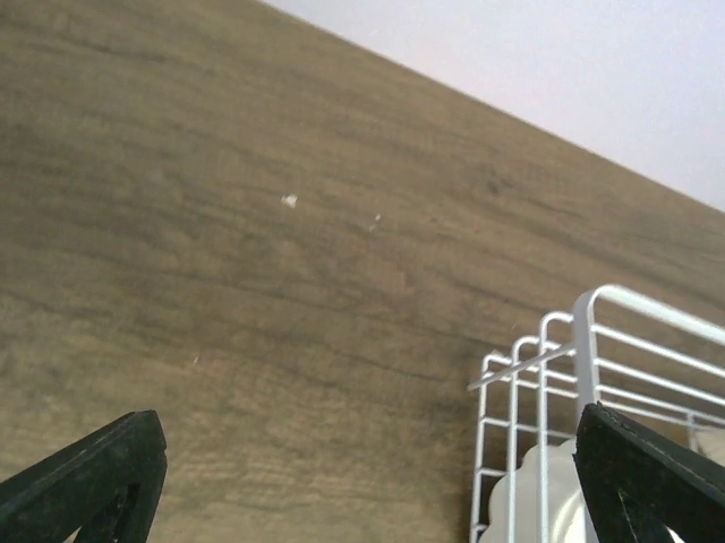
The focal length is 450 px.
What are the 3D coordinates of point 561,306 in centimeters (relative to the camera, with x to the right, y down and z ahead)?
(15.9, 2.5, 36.1)

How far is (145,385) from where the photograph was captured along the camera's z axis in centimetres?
22.3

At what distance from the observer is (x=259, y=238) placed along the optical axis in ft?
0.903

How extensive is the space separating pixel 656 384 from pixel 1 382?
1.486 ft

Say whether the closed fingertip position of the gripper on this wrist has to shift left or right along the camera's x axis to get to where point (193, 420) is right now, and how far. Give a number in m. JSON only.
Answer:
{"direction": "left", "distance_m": 0.090}

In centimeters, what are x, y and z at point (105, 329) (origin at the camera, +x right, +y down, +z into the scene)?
(-13.3, 2.8, 22.5)

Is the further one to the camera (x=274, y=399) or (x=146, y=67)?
(x=146, y=67)

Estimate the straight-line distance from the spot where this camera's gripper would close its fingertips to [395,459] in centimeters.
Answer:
18.5

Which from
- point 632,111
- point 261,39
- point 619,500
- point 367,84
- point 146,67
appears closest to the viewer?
point 619,500

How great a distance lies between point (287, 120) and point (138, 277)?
5.88 inches

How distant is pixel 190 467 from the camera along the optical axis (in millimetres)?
219

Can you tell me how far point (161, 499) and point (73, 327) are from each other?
0.095m

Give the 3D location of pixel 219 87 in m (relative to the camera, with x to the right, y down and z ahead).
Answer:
(-0.100, -0.128, 0.299)

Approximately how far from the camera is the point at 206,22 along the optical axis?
1.027ft

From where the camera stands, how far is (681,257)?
1.495ft

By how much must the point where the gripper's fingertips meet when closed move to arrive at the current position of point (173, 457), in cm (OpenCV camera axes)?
(-9.6, 5.6, 12.3)

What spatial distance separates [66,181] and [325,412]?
0.193 meters

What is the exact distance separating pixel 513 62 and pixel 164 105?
0.909 feet

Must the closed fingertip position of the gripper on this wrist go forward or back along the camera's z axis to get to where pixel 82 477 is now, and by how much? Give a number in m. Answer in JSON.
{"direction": "back", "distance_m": 0.026}

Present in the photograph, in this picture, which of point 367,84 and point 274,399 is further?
point 367,84

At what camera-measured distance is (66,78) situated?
26.0 cm

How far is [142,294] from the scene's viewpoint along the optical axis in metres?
0.237

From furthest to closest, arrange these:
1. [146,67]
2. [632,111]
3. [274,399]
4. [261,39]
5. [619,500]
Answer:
[632,111], [261,39], [146,67], [274,399], [619,500]

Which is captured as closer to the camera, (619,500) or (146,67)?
(619,500)

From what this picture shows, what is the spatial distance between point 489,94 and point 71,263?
355 mm

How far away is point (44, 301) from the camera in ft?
0.715

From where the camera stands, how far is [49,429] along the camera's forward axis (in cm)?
20.2
